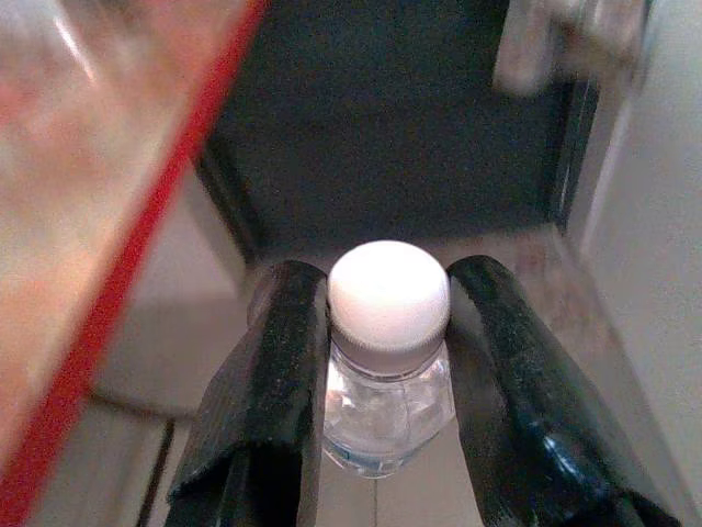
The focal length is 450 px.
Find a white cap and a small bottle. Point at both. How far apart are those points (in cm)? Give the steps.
White cap: pixel (388, 286), depth ≈ 9.0 cm
Small bottle: pixel (388, 378), depth ≈ 9.4 cm
Difference in the image plane ≈ 2.0 cm
Depth difference = 9.4 − 9.0 = 0.4 cm
Total distance = √(difference in the image plane² + depth difference²) = √(2.0² + 0.4²) = 2.0 cm
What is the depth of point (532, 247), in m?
1.084
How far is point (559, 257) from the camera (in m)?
1.050
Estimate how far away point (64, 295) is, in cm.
19.9
